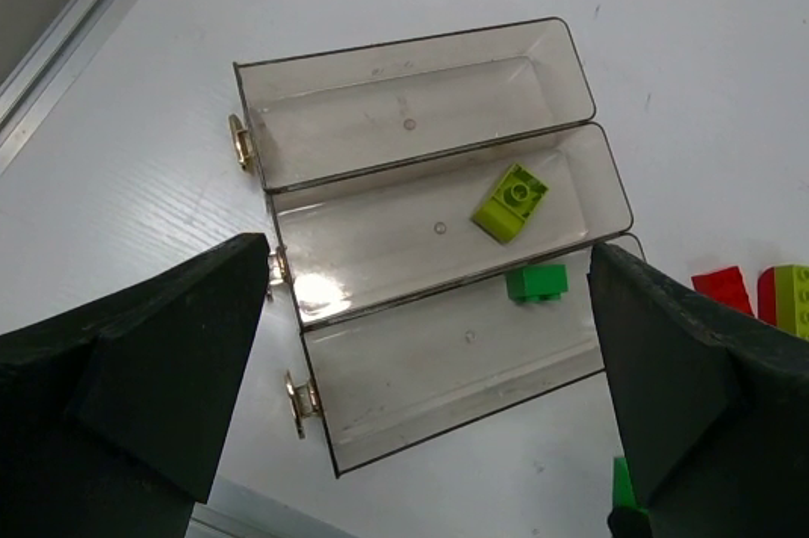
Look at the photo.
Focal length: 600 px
Would a small rightward shift of the gripper, as seen by the wrist camera, take it toward or away from the yellow-green lego @ 803,316?
A. away from
B. toward
Answer:
B
If a person has spotted the yellow-green lego @ 803,316, is looking leftward in the picture the right advice for finding the small green lego @ 517,194?
A. no
B. yes
Answer:
B
If a horizontal line sweeps down the photo from its top edge, which would it touch first, the small green lego @ 517,194 or the yellow-green lego @ 803,316?
A. the small green lego
B. the yellow-green lego
Answer:
A
